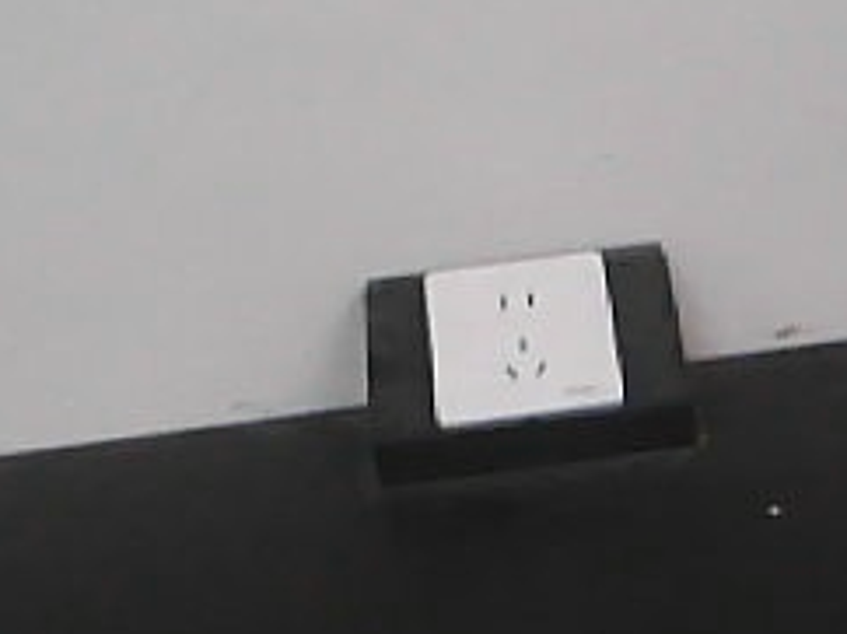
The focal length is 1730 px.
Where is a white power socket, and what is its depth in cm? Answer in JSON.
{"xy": [523, 345], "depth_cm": 79.1}
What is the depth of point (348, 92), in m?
0.79
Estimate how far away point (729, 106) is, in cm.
80.8
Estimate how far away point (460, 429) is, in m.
0.77
